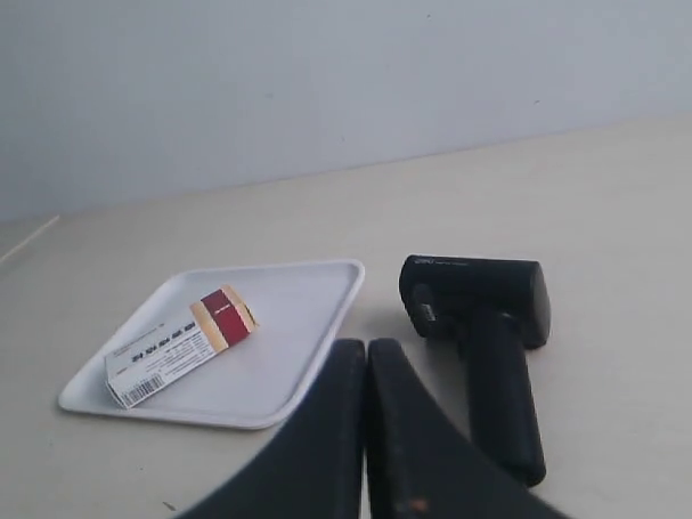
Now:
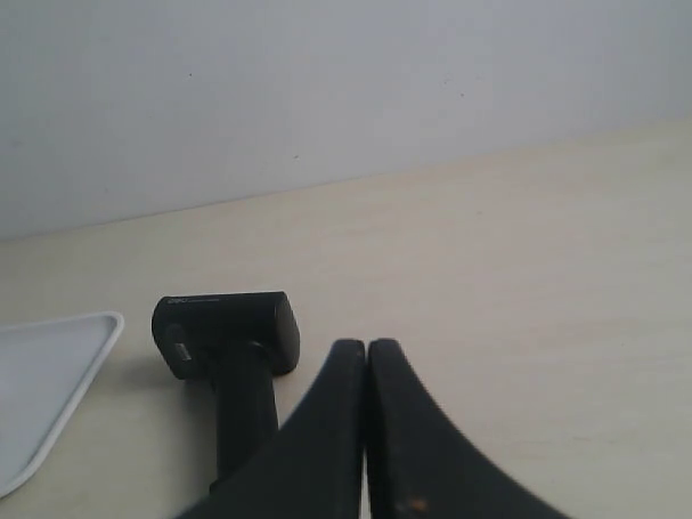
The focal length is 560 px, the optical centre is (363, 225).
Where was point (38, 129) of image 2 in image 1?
[286, 81]
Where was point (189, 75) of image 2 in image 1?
[427, 18]
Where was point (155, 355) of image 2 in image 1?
[398, 307]
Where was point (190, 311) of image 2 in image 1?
[438, 274]
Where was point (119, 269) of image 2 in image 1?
[355, 217]
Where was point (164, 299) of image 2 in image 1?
[411, 258]
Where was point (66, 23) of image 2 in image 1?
out of view
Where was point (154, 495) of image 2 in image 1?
hidden
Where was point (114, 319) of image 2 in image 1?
[356, 268]
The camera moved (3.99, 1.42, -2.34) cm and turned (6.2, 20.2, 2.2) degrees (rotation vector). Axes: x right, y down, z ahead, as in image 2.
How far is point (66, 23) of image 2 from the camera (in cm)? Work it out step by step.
Match in image 1: out of view, so can't triangulate
Estimated depth ≈ 60.6 cm
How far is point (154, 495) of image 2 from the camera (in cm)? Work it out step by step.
Match in image 1: hidden, so can't triangulate
Estimated depth ≈ 34.6 cm
